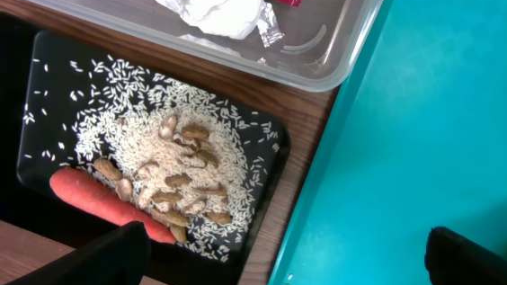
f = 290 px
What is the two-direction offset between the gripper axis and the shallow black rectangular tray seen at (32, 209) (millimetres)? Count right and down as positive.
[-264, 129]

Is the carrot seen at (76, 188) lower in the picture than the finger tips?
no

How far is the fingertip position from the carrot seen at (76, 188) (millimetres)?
274

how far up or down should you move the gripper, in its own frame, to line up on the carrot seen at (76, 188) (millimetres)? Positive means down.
96

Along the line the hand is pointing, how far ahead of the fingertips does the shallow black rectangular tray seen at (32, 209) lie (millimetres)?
162

